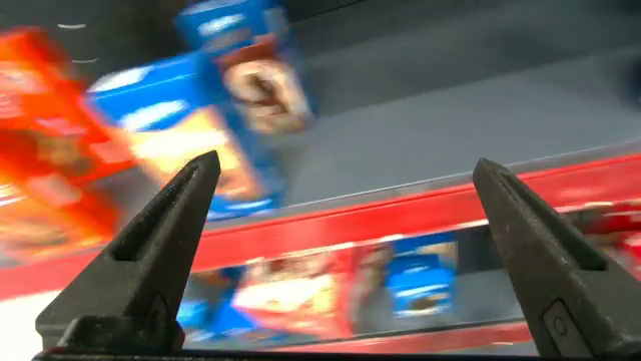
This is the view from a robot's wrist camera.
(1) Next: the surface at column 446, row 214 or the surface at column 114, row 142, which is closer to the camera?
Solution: The surface at column 446, row 214
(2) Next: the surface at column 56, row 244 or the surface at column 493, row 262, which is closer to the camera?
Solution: The surface at column 56, row 244
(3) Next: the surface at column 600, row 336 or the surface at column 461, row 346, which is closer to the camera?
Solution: The surface at column 600, row 336
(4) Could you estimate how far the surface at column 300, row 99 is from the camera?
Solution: 34.5 cm
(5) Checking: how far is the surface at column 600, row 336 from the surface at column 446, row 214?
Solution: 21.7 cm
